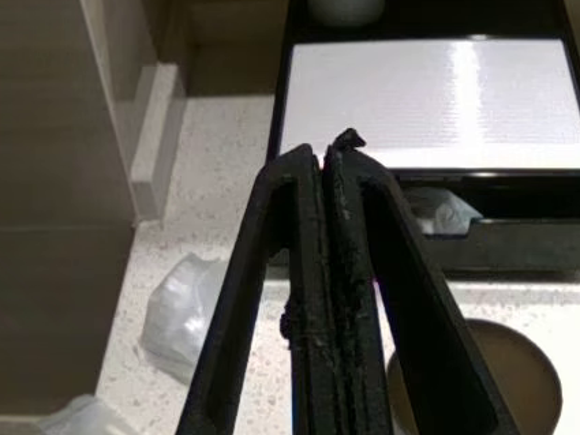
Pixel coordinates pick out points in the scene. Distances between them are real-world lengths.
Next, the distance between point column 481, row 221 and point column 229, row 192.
~194 mm

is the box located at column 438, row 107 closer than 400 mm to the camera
no

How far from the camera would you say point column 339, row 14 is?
~678 mm

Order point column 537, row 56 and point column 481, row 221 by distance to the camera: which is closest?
point column 481, row 221

